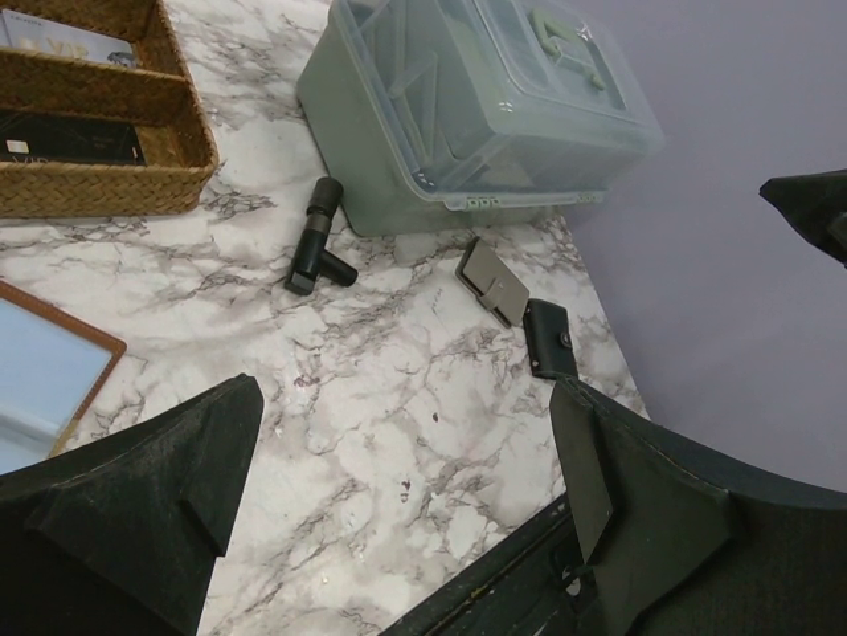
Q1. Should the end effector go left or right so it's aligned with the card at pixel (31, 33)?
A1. Left

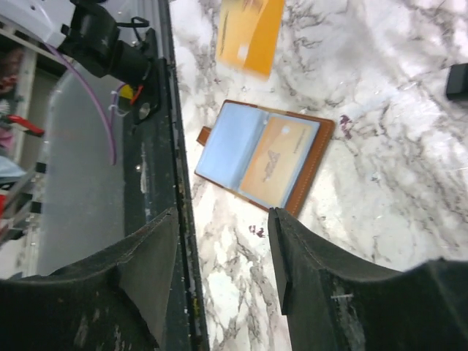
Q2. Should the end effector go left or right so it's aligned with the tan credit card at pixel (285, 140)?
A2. Right

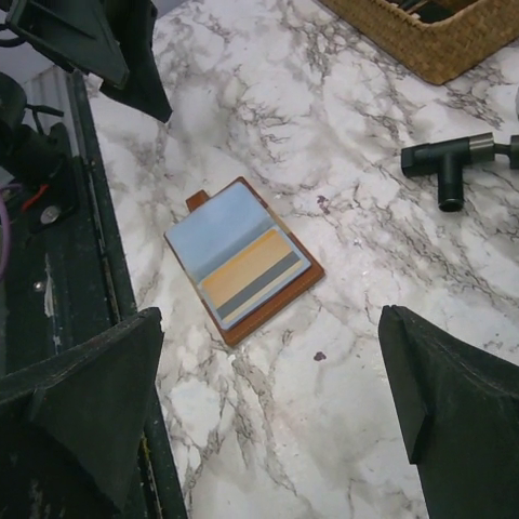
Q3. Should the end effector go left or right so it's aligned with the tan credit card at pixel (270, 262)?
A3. Left

